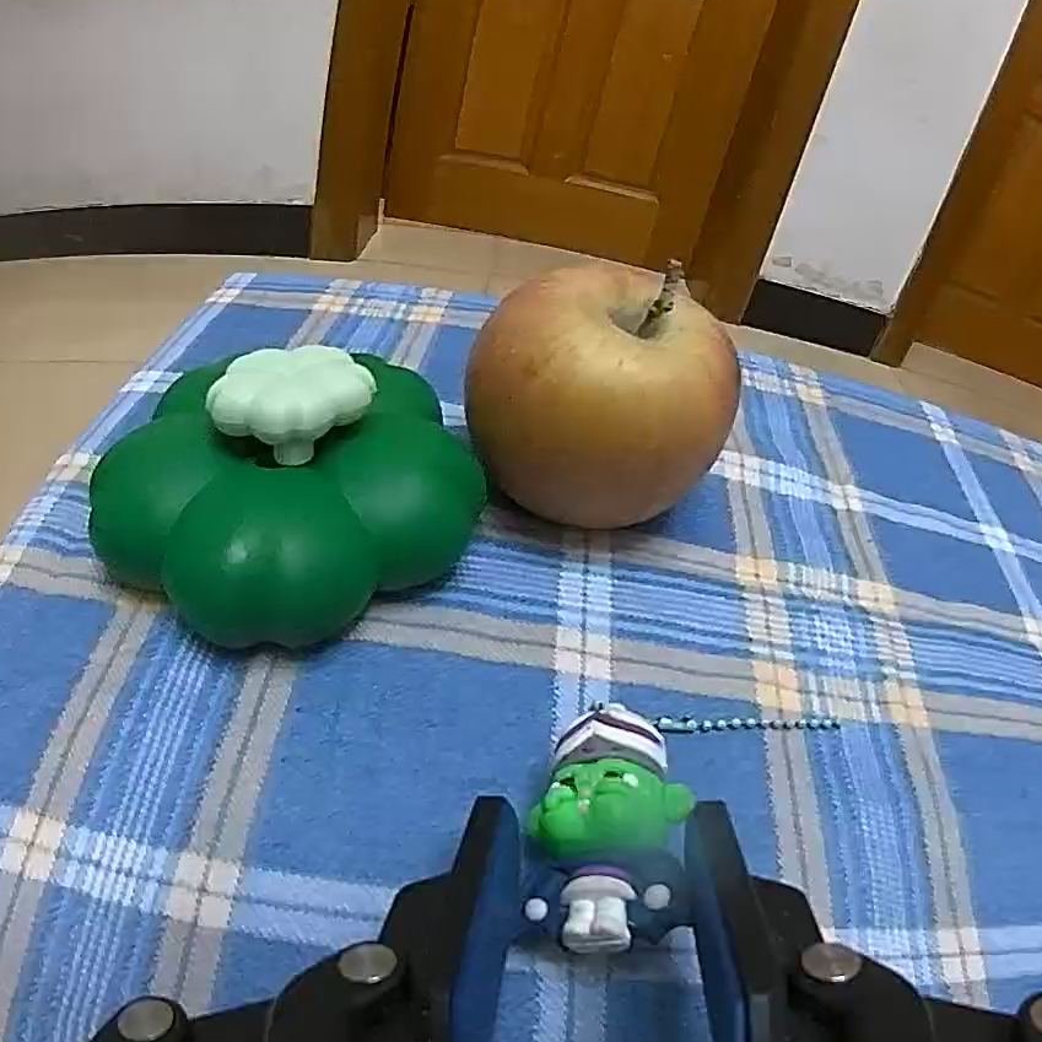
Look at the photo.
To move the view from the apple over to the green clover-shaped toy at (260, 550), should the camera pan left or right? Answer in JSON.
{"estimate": "left"}
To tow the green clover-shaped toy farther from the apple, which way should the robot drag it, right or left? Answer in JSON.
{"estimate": "left"}
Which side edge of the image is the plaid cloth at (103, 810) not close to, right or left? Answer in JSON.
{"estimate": "right"}
